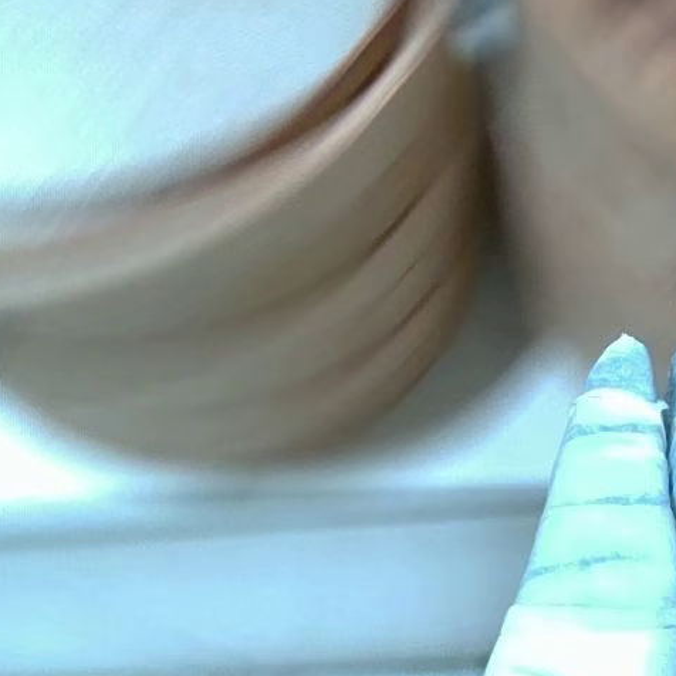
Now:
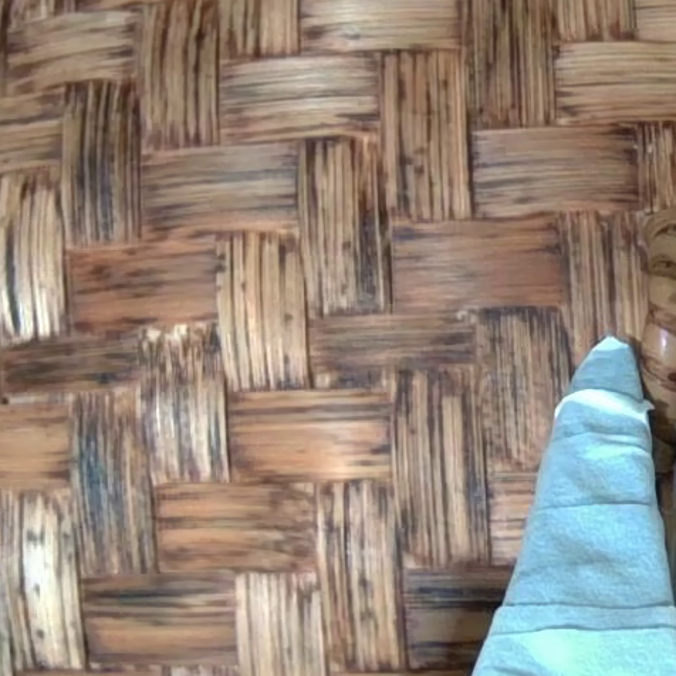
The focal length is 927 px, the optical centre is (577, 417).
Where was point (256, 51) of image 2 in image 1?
out of view
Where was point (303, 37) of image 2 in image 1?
out of view
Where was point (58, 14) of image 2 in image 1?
out of view
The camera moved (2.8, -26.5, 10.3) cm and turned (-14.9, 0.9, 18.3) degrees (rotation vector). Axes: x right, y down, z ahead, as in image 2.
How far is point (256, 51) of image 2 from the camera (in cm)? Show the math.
Same point in image 1: out of view, so can't triangulate
Depth by eye ≈ 14.1 cm
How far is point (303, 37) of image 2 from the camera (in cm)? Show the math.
Same point in image 1: out of view, so can't triangulate
Depth by eye ≈ 14.1 cm
